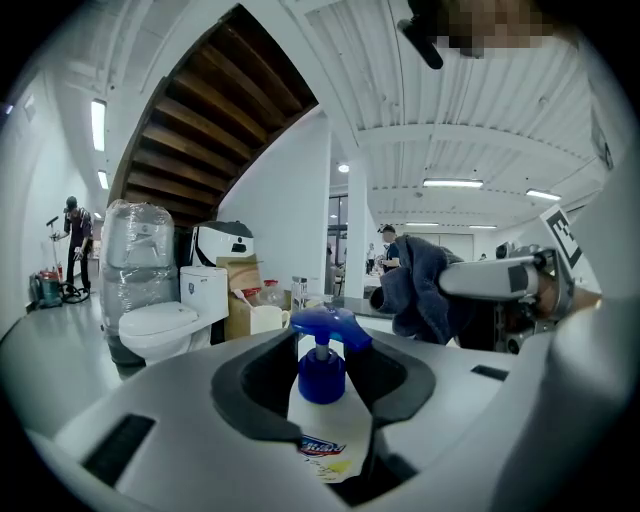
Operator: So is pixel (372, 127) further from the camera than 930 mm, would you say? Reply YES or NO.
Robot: YES
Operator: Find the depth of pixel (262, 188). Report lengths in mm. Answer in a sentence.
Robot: Pixel (262, 188) appears at a camera distance of 1581 mm.
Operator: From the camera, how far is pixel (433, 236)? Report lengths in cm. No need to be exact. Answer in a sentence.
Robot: From where the picture was taken, pixel (433, 236) is about 435 cm away.
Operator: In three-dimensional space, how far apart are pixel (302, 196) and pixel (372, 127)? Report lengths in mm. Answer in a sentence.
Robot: The real-world distance between pixel (302, 196) and pixel (372, 127) is approximately 1479 mm.
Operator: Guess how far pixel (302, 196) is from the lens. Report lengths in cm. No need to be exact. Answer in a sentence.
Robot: Pixel (302, 196) appears at a camera distance of 137 cm.
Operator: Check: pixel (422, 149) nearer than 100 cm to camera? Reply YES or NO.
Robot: NO
